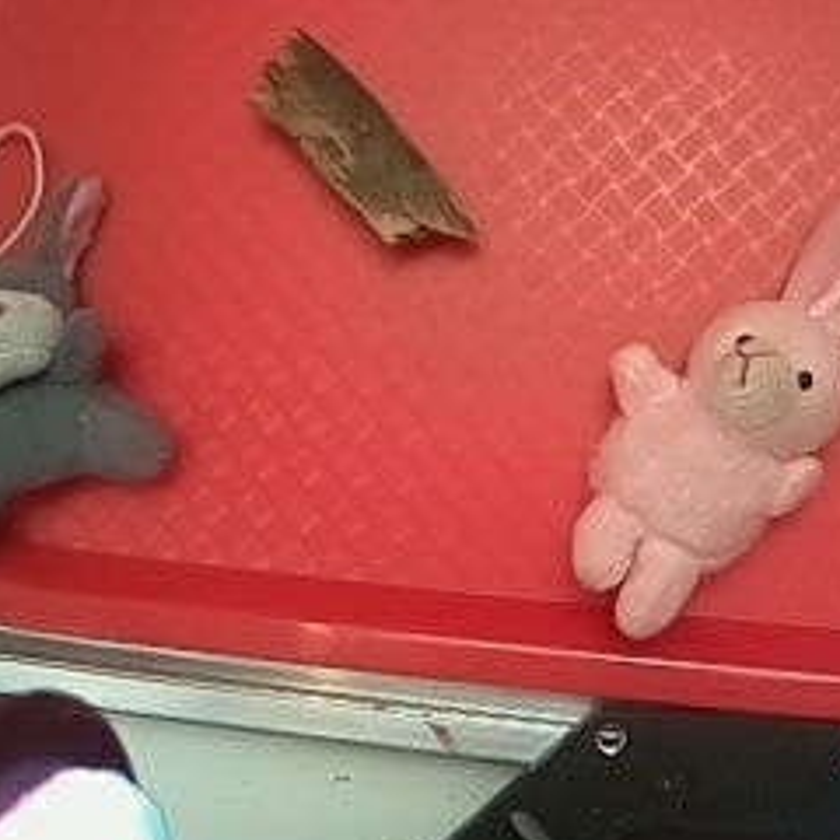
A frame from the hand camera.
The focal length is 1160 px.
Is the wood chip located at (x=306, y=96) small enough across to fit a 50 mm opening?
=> yes
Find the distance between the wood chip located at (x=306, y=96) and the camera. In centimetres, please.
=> around 27.5 cm
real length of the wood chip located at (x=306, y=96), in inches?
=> around 2.4 in
